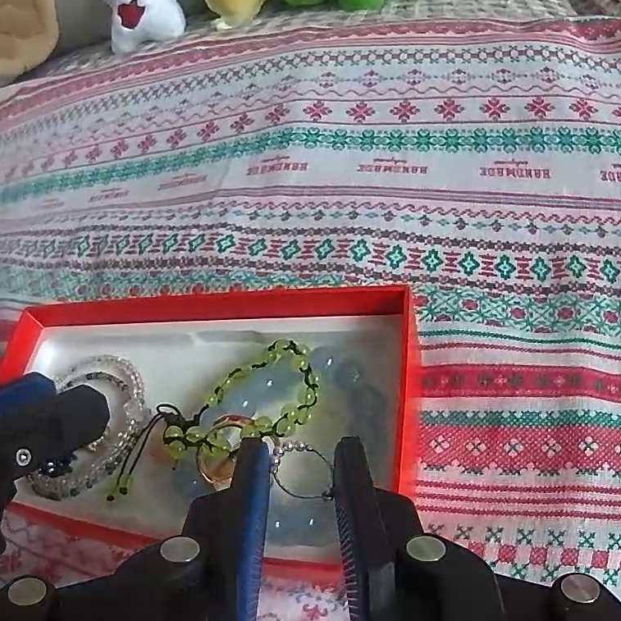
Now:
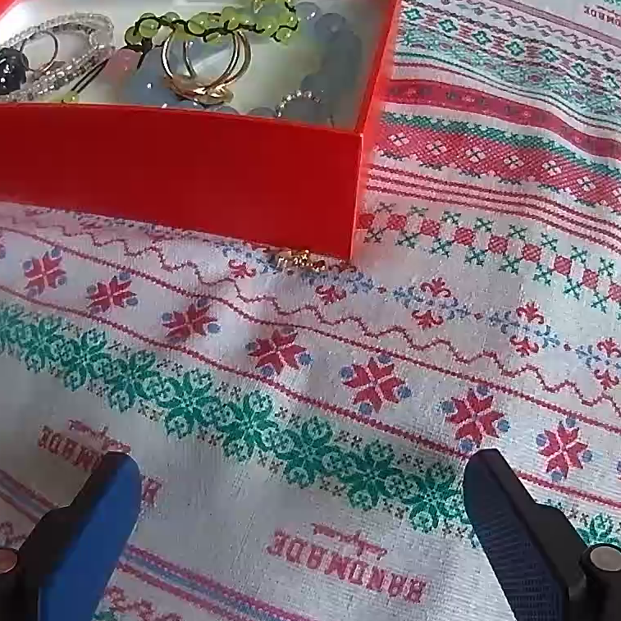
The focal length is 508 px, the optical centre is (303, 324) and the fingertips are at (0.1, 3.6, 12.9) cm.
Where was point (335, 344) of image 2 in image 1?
out of view
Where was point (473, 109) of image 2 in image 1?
[507, 392]
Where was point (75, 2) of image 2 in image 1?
[101, 339]
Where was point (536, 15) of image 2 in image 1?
[554, 205]
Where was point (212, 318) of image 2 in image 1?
out of view
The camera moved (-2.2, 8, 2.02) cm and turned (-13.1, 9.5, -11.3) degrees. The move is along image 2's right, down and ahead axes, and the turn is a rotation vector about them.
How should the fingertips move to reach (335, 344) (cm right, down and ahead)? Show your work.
Match in image 1: out of view, so can't triangulate
Depth: about 14.3 cm
Right of the camera = (x - centre x) * depth / focal length = (335 - 303) * 14.3 / 508 = 0.9 cm
Down from the camera = (y - centre y) * depth / focal length = (344 - 324) * 14.3 / 508 = 0.6 cm
From the fingertips = (right, down, depth) - fingertips = (0.9, 0.6, 14.3) - (0.1, 3.6, 12.9) = (0.8, -3.0, 1.4) cm
Is that point where the fingertips would close? no
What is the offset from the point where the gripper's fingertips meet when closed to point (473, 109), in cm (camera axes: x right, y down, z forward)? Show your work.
Match in image 1: (507, 392)
Lens distortion: too large to triangulate
Depth: about 18.1 cm
Right of the camera: about 6.8 cm
Down from the camera: about -8.6 cm
From the fingertips = (right, down, depth) - fingertips = (6.8, -8.6, 18.1) - (0.1, 3.6, 12.9) = (6.7, -12.2, 5.2) cm
Is that point where the fingertips would close? no
